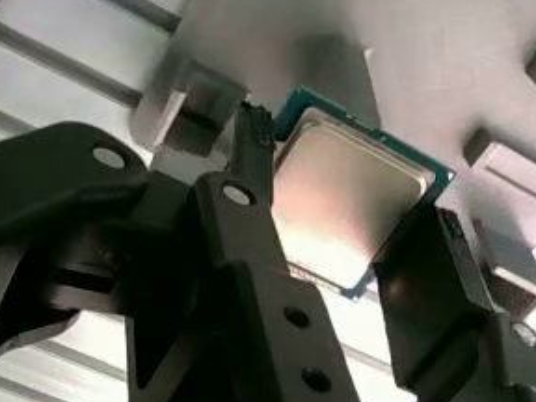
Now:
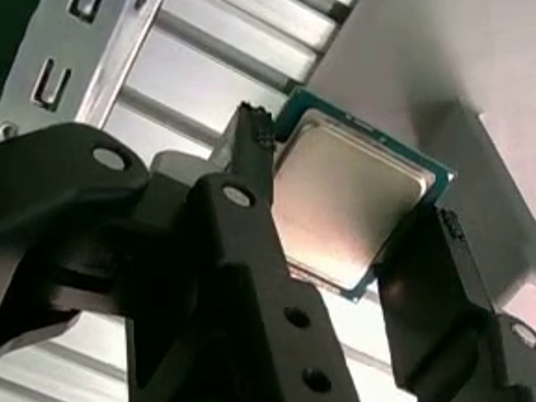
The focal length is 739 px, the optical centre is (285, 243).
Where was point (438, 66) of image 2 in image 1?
out of view
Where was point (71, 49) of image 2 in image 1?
out of view
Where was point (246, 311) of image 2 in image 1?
on the gripper
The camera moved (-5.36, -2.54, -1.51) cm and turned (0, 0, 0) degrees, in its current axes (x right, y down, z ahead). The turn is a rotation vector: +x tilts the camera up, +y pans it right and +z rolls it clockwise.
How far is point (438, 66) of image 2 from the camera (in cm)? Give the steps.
Same point in image 1: out of view, so can't triangulate
Estimated depth ≈ 32.3 cm
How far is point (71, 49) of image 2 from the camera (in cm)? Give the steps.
Same point in image 1: out of view, so can't triangulate
Estimated depth ≈ 15.2 cm
